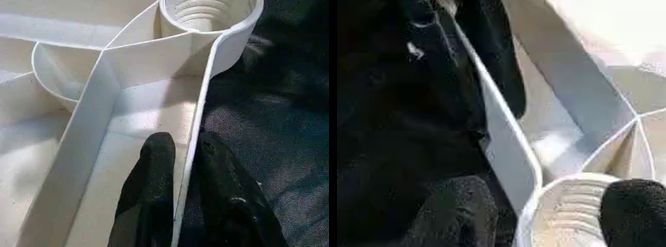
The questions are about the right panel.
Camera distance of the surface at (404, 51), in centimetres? approx. 22.7 centimetres
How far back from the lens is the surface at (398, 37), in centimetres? approx. 23.4 centimetres
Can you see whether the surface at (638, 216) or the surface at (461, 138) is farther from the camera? the surface at (461, 138)
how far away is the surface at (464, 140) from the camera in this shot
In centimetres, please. approx. 19.4 centimetres
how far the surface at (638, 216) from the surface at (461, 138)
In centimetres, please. approx. 11.5 centimetres
